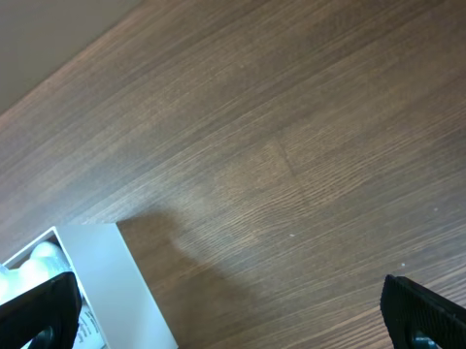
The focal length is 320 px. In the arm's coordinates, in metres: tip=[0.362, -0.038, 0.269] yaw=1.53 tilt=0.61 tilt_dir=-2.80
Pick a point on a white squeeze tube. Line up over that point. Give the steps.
White squeeze tube: at (3, 282)
Spot straight below the gripper: (302, 235)
Offset right in the picture ≈ -0.250 m
Offset up in the picture ≈ -0.038 m
Picture right, in the arm's axes = (cos(yaw), sin(yaw)) = (cos(1.53), sin(1.53)) = (0.041, 0.999)
Picture up, in the arm's axes = (-sin(yaw), cos(yaw)) = (-0.999, 0.041)
Move = offset right × picture right + offset up × picture up = -0.250 × (0.041, 0.999) + (-0.038) × (-0.999, 0.041) = (0.028, -0.251) m
Target = tip + move = (0.362, -0.038) + (0.028, -0.251) = (0.390, -0.289) m
Distance to move = √(0.028² + (-0.251)²) = 0.253 m
Lined up to begin with (within 0.02 m)? 0.253 ≥ 0.02, so no
